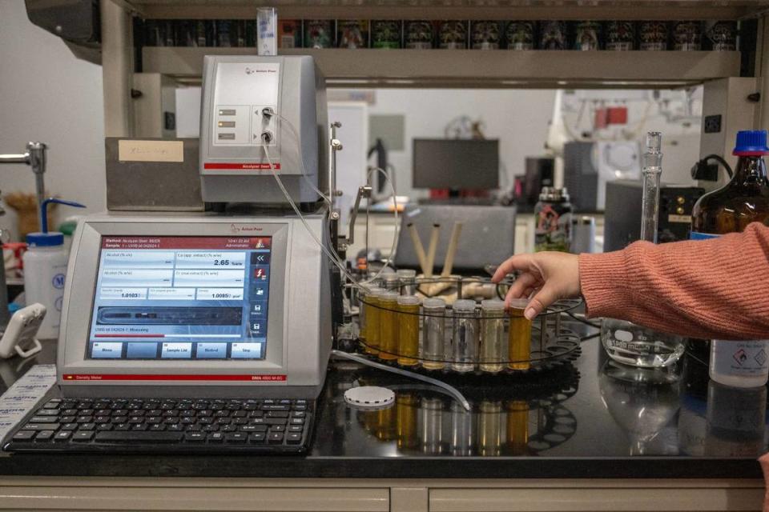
The longest side of the glass vial @ column 408, row 330 is approximately 0.3 feet.
The width of the glass vial @ column 408, row 330 is 0.1 feet.
The camera's distance to the glass vial @ column 408, row 330 comes out to 4.7 feet.
